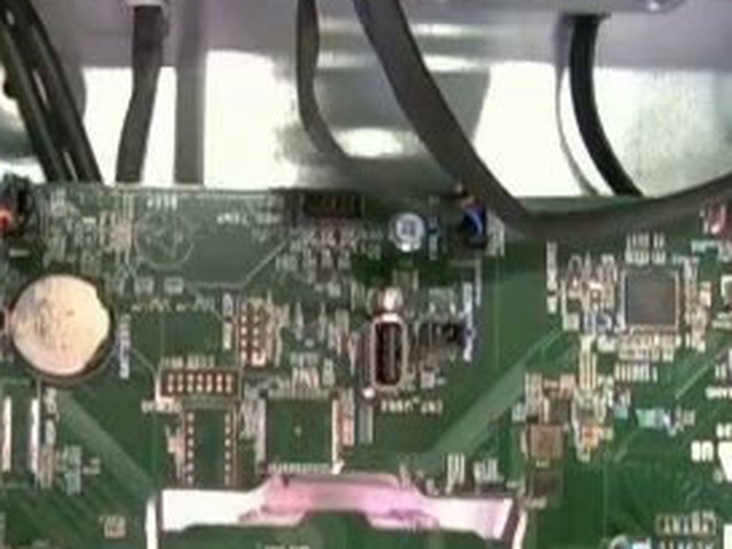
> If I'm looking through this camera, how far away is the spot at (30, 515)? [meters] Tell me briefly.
Looking through the camera, the spot at (30, 515) is about 0.207 m away.
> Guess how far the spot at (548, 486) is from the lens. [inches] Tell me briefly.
The spot at (548, 486) appears at a camera distance of 8.7 in.
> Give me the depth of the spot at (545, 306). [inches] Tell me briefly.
In camera coordinates, the spot at (545, 306) has a depth of 9.0 in.
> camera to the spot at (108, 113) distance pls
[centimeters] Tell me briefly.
Measured from the camera, the spot at (108, 113) is 23.9 cm away.
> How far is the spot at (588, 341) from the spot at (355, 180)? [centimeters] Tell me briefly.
A string stretched from the spot at (588, 341) to the spot at (355, 180) would measure 6.1 cm.
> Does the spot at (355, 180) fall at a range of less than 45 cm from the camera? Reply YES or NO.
YES
